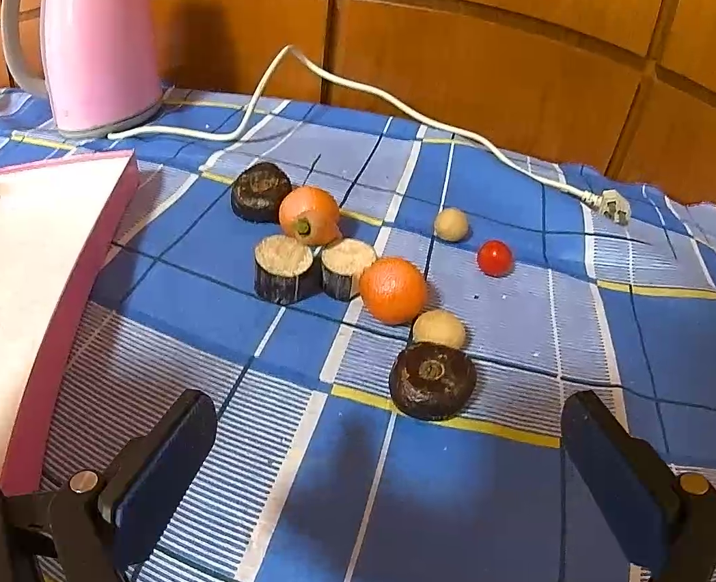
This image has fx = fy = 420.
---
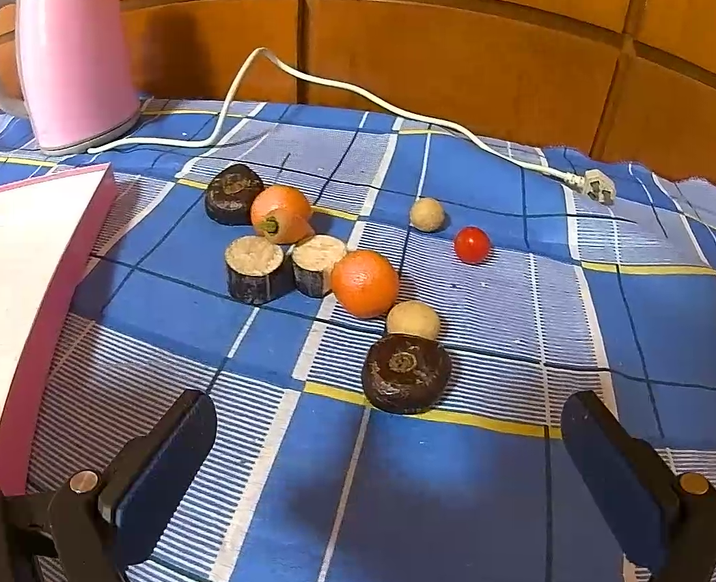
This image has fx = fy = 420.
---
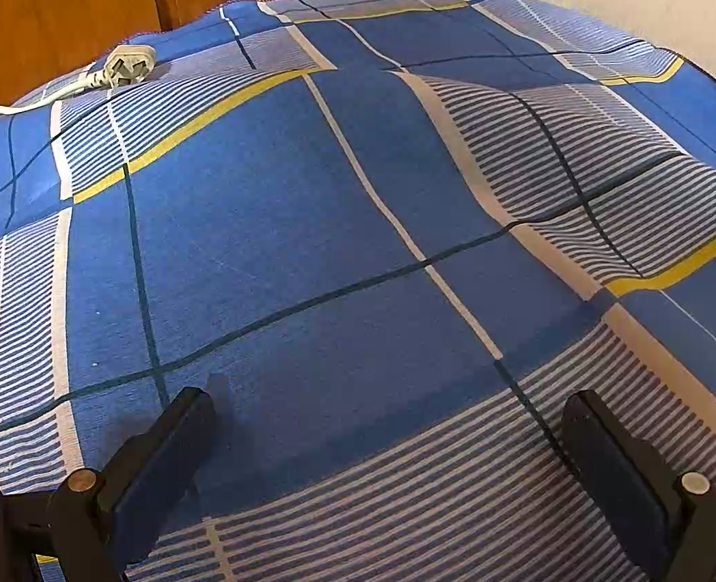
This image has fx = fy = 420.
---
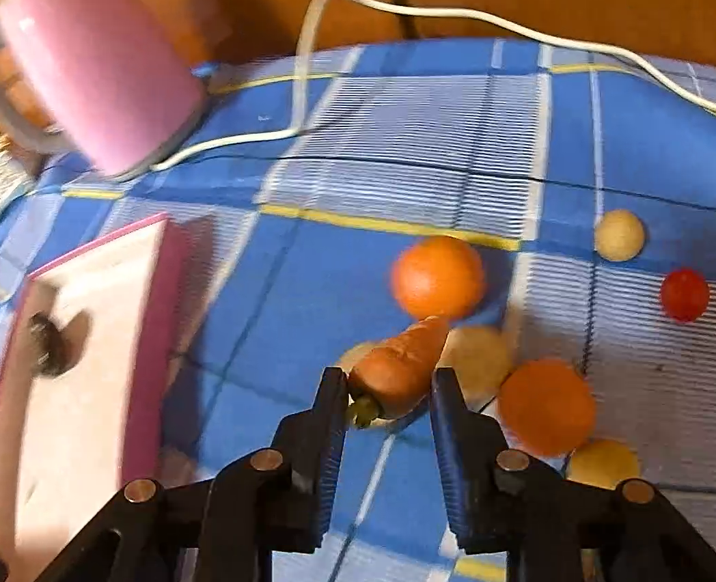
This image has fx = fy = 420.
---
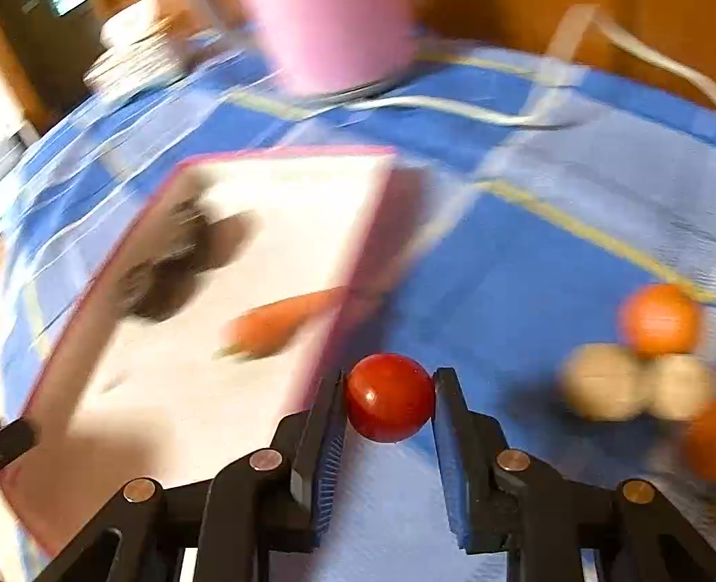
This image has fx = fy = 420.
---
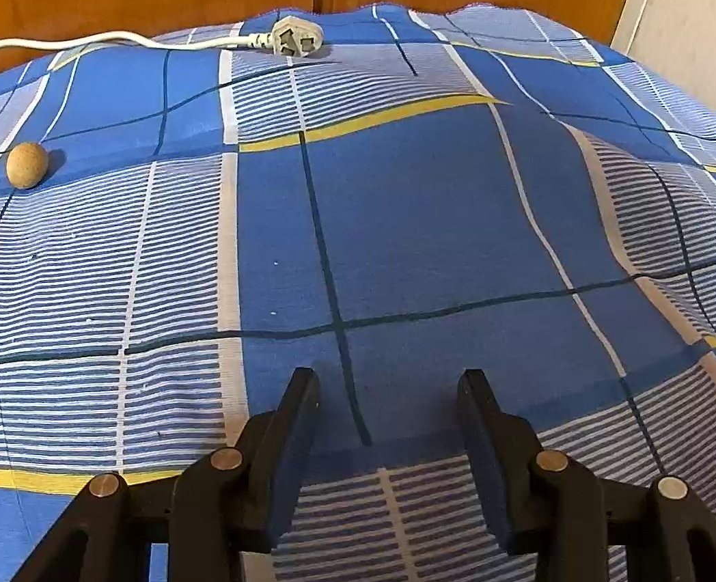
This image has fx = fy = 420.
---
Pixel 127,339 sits thirteen centimetres from the camera.
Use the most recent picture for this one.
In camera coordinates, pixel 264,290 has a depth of fourteen centimetres.
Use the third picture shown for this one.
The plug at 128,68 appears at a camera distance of twenty-two centimetres.
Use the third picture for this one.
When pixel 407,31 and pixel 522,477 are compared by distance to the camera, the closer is pixel 522,477.
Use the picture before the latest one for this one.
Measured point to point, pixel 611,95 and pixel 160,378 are forty centimetres apart.
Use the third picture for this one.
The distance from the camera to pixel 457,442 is ten centimetres.
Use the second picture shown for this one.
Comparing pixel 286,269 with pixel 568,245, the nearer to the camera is pixel 286,269.
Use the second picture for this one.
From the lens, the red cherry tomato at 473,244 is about twenty-seven centimetres away.
